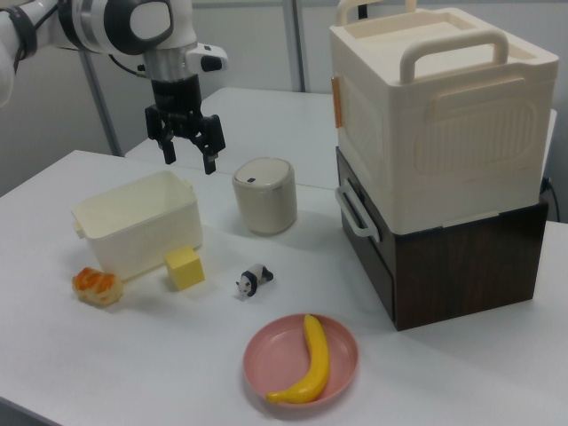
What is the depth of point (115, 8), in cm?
69.6
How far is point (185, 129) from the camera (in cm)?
88.3
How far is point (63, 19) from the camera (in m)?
0.737
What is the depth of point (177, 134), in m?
0.911
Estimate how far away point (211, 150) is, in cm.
88.2
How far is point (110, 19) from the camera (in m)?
0.697
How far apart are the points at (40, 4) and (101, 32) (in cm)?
10.6
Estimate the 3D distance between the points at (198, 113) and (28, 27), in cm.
27.1
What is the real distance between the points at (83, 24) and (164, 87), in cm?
15.5
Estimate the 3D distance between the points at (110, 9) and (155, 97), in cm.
18.6
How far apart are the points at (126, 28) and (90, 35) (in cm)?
5.7
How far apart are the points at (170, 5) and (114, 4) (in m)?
0.098
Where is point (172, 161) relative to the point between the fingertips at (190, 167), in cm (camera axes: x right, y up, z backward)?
-3.6, 1.3, -2.1
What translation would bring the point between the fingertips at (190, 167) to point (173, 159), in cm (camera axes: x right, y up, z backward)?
-3.4, 1.6, -2.2
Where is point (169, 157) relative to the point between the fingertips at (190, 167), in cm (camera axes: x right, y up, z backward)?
-3.9, 1.9, -1.3
